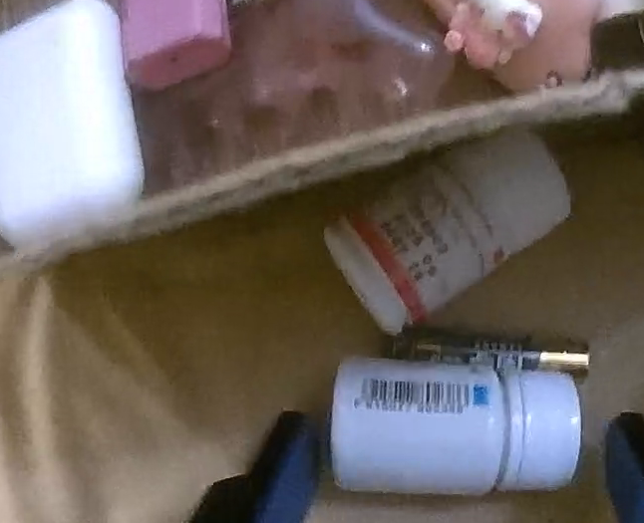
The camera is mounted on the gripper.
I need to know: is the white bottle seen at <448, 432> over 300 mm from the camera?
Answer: no
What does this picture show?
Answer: It shows a gripper reaching toward white bottles and a battery on a brown surface, next to a cardboard edge with other small items behind it.
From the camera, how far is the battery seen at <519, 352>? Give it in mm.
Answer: 125 mm
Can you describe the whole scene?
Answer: Two white bottles and a battery lie on a brown surface, with the dark tips of a gripper on either side of the nearer bottle. A cardboard edge runs across the upper part of the view, and beyond it are a white rounded object, a pink block-like object and some clear plastic. The picture is a little blurry.
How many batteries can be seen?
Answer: One battery.
